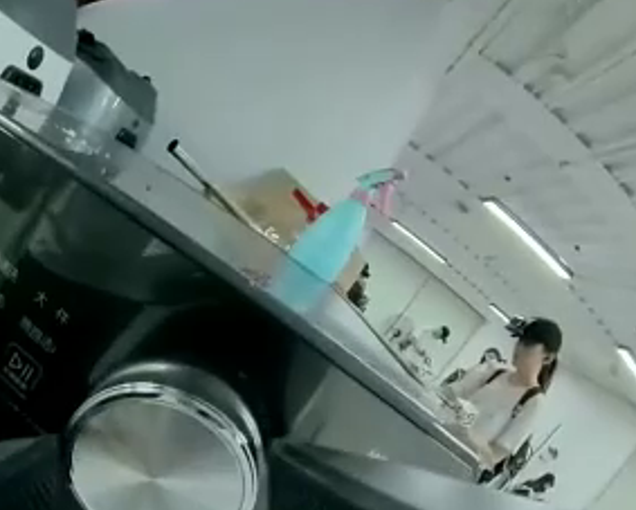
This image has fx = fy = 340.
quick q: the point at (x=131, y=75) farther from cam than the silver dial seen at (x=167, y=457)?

yes

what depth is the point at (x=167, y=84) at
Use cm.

Around 144.7 cm.

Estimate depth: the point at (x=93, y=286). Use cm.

About 9.2 cm from the camera.

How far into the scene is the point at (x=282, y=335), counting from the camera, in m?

Maybe 0.104 m.

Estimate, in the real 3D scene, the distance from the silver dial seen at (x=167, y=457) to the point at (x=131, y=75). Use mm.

1333 mm or so.

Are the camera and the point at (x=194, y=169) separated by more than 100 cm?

no

